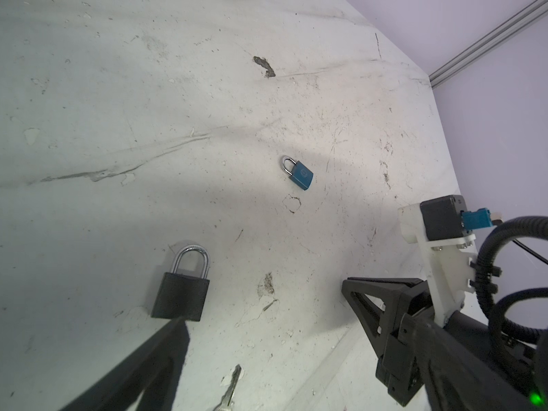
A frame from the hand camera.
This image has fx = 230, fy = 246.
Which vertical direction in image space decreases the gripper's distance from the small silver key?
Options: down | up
down

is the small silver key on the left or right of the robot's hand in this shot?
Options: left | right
left

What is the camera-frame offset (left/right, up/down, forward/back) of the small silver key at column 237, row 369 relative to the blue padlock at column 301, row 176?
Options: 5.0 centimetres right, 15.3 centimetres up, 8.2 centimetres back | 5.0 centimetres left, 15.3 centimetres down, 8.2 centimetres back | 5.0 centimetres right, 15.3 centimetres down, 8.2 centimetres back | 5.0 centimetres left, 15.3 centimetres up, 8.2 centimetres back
5.0 centimetres left, 15.3 centimetres down, 8.2 centimetres back

